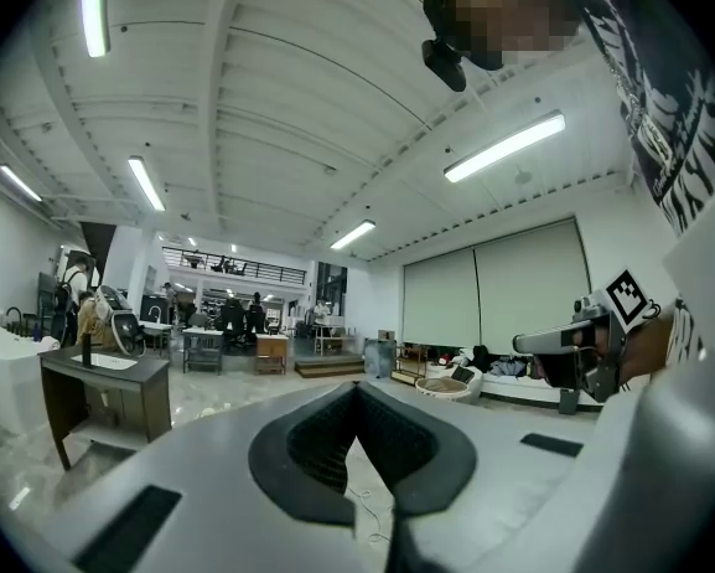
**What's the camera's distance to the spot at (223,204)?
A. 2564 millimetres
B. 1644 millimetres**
A

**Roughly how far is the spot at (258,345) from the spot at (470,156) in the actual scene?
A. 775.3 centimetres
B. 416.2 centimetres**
B

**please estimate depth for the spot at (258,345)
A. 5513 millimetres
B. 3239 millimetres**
B

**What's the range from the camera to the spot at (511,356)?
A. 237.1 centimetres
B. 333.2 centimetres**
A

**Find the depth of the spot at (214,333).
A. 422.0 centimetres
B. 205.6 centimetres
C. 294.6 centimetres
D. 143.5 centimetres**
C

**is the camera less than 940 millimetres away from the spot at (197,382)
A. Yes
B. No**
B

